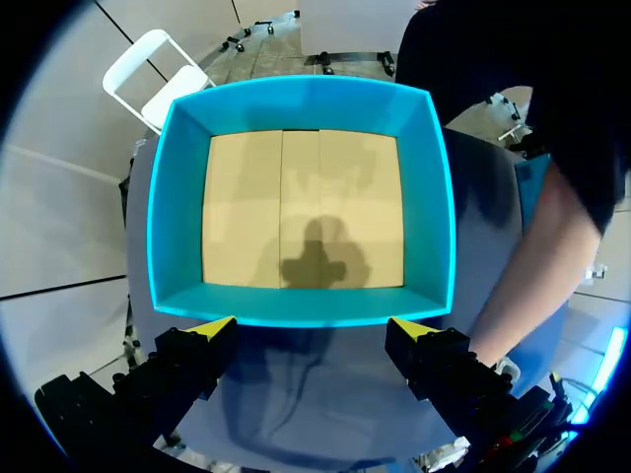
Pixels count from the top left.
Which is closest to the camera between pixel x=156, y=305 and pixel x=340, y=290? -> Should be pixel x=156, y=305.
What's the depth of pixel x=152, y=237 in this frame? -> The depth is 20.3 cm.
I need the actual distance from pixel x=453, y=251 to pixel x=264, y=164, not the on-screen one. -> About 31.7 cm apart.
